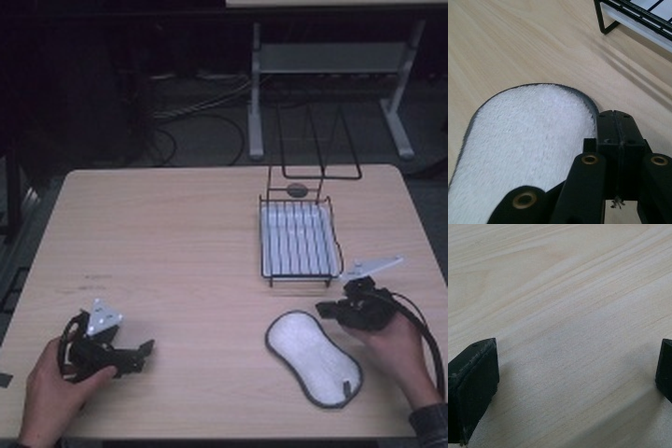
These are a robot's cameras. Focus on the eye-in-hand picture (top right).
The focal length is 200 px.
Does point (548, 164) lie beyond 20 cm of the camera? Nope
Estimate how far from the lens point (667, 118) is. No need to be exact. 13 cm
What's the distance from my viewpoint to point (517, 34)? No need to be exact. 20 cm
